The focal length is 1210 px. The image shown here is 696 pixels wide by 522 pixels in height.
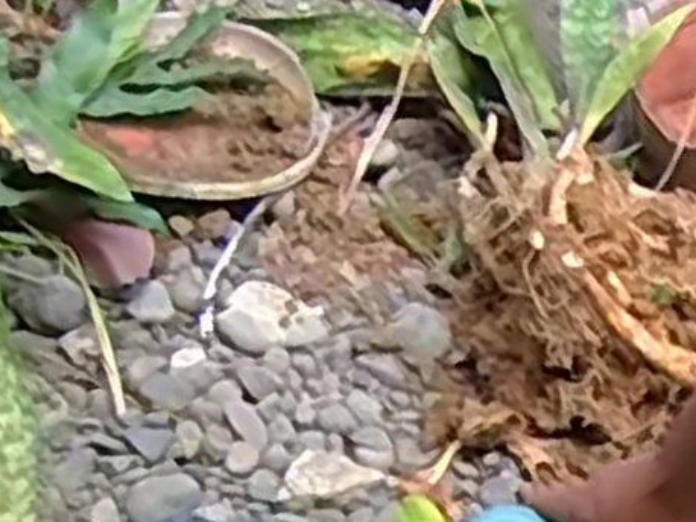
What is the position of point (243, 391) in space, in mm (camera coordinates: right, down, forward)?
(-78, 98, 919)

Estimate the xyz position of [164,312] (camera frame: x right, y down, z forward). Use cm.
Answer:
(-14.5, 4.1, 96.7)

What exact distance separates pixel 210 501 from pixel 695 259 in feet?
1.349

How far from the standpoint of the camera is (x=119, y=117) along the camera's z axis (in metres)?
1.074

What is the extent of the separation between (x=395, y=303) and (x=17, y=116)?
0.351 m

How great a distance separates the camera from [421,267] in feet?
3.409

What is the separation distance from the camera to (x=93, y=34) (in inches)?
41.13

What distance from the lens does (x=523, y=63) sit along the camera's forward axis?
1.194 meters

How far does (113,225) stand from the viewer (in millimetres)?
994

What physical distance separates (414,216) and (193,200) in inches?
7.59

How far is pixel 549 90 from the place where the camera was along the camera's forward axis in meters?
1.162

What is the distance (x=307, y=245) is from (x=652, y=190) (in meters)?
0.292

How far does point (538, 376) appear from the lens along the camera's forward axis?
866 mm

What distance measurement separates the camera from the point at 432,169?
1.126m

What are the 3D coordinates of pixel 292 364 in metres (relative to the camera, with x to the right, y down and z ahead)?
(-0.043, 0.080, 0.944)

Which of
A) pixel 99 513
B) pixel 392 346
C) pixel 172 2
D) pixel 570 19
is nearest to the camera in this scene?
pixel 99 513

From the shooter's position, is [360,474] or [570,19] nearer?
[360,474]

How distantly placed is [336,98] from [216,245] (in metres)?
0.229

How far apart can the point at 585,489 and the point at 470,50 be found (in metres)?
0.678

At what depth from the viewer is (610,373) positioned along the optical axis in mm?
848

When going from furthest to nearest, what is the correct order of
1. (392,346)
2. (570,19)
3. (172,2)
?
(172,2) > (570,19) > (392,346)

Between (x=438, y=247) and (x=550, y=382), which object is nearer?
(x=550, y=382)

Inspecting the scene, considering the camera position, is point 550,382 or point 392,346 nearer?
point 550,382
